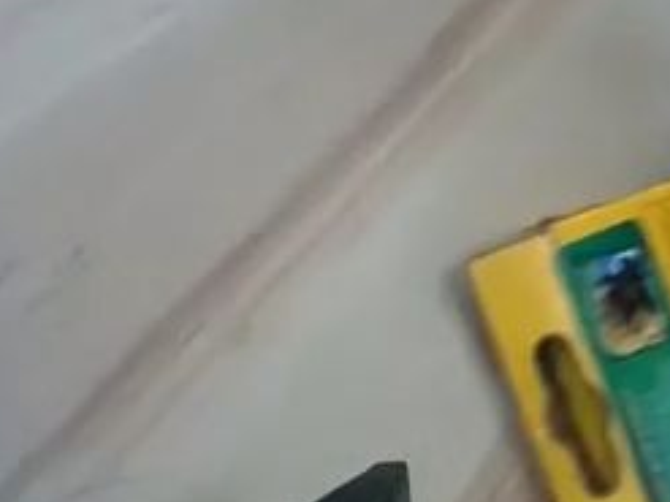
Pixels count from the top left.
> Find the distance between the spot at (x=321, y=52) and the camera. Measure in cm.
About 15.6 cm.
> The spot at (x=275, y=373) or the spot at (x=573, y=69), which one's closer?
The spot at (x=275, y=373).
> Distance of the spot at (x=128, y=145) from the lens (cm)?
About 13.0 cm.
